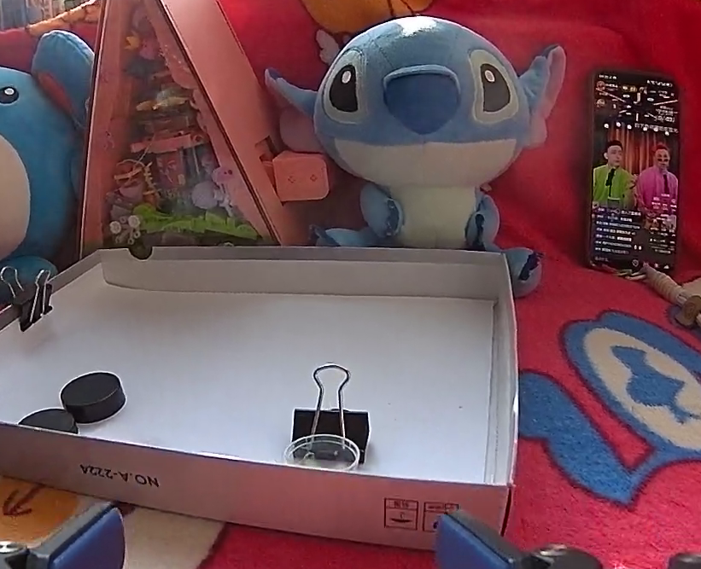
point (673, 230) camera distance:
0.458 m.
lens-to-point (289, 250) distance:
0.428 m.
line length the shallow white cardboard box near (158, 480) to point (125, 204):
0.297 m.
the black binder clip near (330, 426) depth:
0.273 m.
